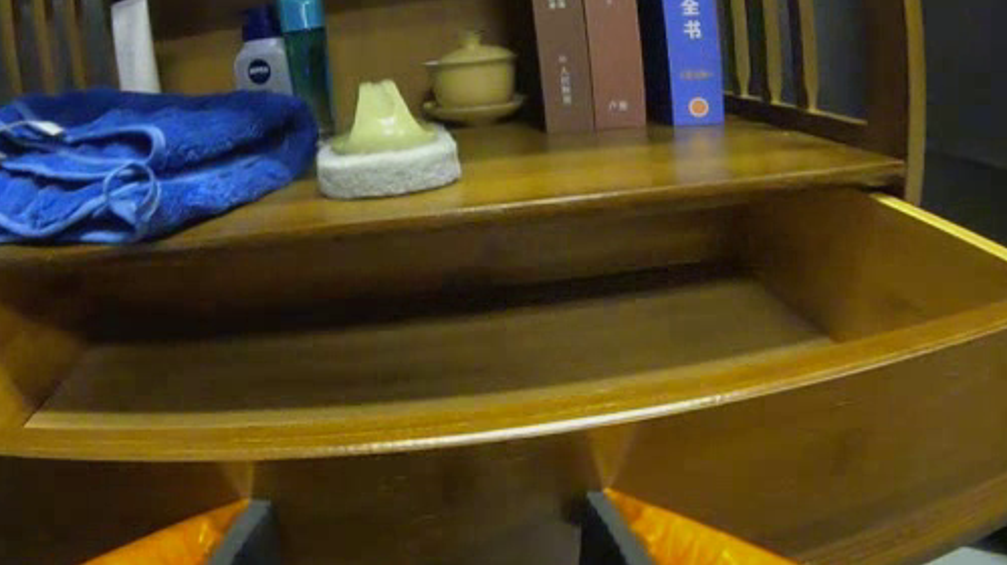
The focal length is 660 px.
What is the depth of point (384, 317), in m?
0.434
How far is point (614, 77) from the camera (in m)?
0.438
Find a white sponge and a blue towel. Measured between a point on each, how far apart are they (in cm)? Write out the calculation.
White sponge: pixel (378, 174), depth ≈ 31.4 cm
Blue towel: pixel (128, 164), depth ≈ 30.4 cm
Gap across the image ≈ 12.6 cm
Depth gap = 31.4 − 30.4 = 1.0 cm
Distance = √(gap across the image² + depth gap²) = √(12.6² + 1.0²) = 12.6 cm
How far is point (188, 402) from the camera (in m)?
0.356
